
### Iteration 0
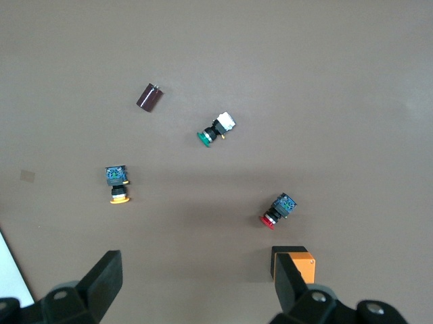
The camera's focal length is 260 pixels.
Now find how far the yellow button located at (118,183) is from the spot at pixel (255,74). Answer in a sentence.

The yellow button located at (118,183) lies at a distance from the spot at pixel (255,74) of about 14.5 inches.

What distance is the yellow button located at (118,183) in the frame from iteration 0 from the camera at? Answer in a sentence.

The range from the camera to the yellow button located at (118,183) in the frame from iteration 0 is 21.3 inches.

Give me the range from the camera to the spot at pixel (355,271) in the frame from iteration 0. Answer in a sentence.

The depth of the spot at pixel (355,271) in the frame from iteration 0 is 23.9 inches.


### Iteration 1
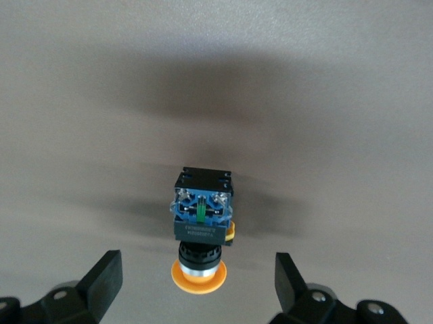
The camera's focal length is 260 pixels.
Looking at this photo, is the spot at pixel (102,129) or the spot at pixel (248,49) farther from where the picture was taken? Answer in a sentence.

Comparing the spot at pixel (102,129) with the spot at pixel (248,49), the object at greater depth is the spot at pixel (102,129).


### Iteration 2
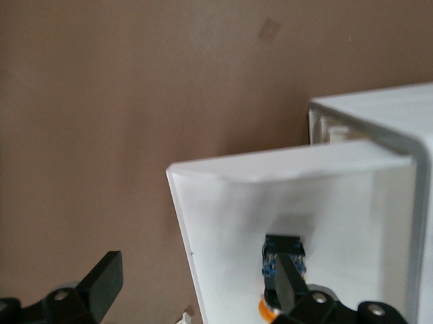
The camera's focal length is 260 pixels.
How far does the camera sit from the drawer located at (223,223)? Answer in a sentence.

The camera sees the drawer located at (223,223) at a depth of 9.6 inches.

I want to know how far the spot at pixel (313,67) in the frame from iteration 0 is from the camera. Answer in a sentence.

Seen from the camera, the spot at pixel (313,67) in the frame from iteration 0 lies at a depth of 21.6 inches.

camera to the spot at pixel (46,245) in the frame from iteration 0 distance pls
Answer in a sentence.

Looking through the camera, the spot at pixel (46,245) in the frame from iteration 0 is about 23.0 inches away.

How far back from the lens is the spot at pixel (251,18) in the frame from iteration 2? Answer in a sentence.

The spot at pixel (251,18) in the frame from iteration 2 is at a depth of 14.8 inches.

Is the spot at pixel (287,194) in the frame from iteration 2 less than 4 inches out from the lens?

no

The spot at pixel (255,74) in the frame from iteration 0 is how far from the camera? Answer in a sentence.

The depth at the spot at pixel (255,74) in the frame from iteration 0 is 21.6 inches.

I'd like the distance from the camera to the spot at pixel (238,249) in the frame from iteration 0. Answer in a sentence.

Along the camera's viewing axis, the spot at pixel (238,249) in the frame from iteration 0 is 23.4 inches out.

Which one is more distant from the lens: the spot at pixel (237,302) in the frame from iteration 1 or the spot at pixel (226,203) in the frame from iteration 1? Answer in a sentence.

Between the spot at pixel (237,302) in the frame from iteration 1 and the spot at pixel (226,203) in the frame from iteration 1, the object deeper in the scene is the spot at pixel (237,302) in the frame from iteration 1.

